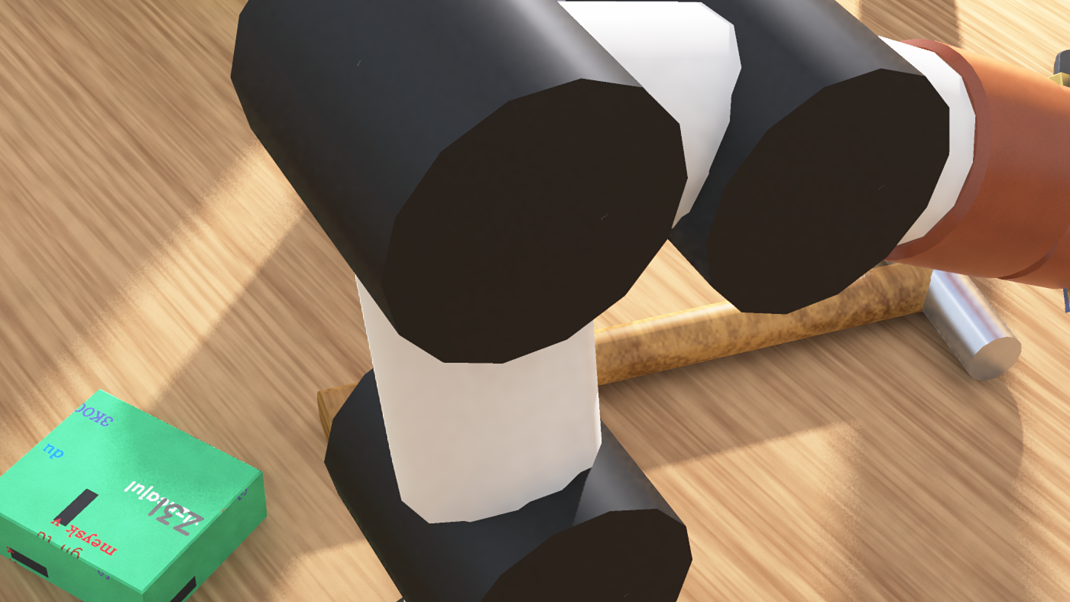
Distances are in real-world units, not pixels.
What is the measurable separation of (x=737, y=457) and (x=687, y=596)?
0.265 feet

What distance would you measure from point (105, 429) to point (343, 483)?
0.637 feet

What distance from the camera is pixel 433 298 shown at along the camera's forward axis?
1.435 ft

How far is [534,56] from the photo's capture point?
0.422 m

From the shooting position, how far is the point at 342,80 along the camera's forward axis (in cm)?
43.7

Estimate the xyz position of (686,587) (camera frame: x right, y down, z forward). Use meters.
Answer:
(0.061, 0.116, 0.733)

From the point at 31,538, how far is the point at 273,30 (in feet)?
1.060

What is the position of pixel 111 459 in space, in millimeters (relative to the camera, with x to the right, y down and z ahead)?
(-172, 64, 734)

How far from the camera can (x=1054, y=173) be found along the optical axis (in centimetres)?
58.2

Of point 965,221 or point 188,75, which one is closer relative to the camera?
point 965,221

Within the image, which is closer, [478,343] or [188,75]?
[478,343]

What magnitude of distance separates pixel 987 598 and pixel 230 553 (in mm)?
308

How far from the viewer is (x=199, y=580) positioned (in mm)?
721

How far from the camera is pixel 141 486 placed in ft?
2.375

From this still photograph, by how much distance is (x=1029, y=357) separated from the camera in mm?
840

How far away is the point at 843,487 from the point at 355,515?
0.266 m

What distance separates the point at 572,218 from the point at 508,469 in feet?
0.342

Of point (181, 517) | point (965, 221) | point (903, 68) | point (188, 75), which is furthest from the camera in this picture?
point (188, 75)

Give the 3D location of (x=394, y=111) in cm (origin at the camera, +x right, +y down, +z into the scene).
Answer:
(-3.3, -4.4, 42.2)

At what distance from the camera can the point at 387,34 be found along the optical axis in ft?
1.428

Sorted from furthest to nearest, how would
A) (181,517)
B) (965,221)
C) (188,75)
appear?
(188,75) → (181,517) → (965,221)

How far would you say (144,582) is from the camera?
2.259 ft

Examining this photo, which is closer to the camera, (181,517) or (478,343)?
(478,343)
